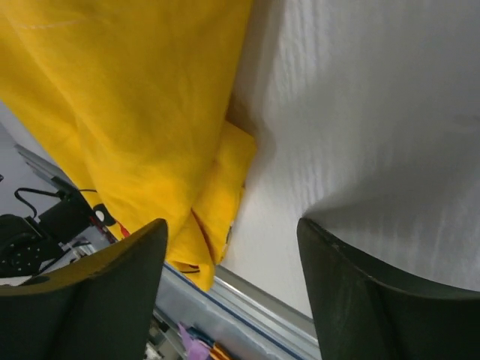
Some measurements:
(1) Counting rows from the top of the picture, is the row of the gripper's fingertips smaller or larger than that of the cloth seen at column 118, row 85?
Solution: larger
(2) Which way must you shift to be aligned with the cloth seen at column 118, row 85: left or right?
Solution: left
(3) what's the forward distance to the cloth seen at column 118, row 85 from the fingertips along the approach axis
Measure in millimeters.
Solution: 16 mm
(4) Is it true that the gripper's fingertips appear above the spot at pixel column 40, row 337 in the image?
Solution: yes
